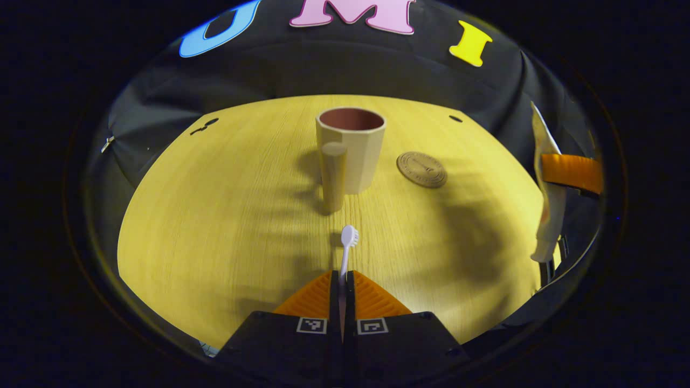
**Question:** Which would the camera see as farther away: the surface at (433, 295) or the surface at (446, 141)?
**Answer:** The surface at (446, 141)

**Question:** Which would the camera see as farther away: the surface at (467, 297) or the surface at (252, 181)?
**Answer:** The surface at (252, 181)

**Question:** Which would the camera see as farther away: the surface at (202, 262) or the surface at (377, 322)?
**Answer:** The surface at (202, 262)

**Question:** In this picture, how far from the camera is the surface at (459, 218)?
**Answer:** Approximately 20.5 centimeters

